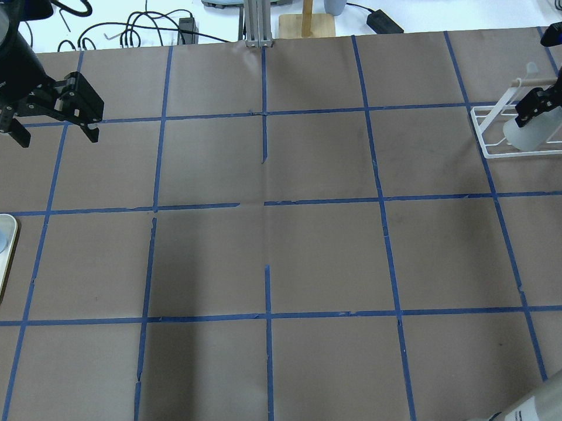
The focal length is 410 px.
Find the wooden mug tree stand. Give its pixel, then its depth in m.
(307, 24), 1.142 m
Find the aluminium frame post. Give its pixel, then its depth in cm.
(257, 13), 97.2 cm
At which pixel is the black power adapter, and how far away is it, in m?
(379, 21), 1.164 m
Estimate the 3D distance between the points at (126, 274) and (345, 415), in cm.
49.2
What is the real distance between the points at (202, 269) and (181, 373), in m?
0.20
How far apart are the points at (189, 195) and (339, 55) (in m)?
0.53
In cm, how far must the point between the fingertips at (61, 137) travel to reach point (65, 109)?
7.8
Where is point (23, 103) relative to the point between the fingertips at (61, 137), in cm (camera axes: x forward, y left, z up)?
-8.5, 0.1, 2.3
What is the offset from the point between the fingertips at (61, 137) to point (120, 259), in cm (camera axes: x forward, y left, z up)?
31.3, 2.7, -19.9
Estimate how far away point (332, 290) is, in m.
0.80
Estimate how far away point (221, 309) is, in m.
0.80
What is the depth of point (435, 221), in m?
0.84
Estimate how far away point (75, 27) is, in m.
1.25
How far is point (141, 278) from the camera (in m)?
0.83
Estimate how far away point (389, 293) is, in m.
0.80
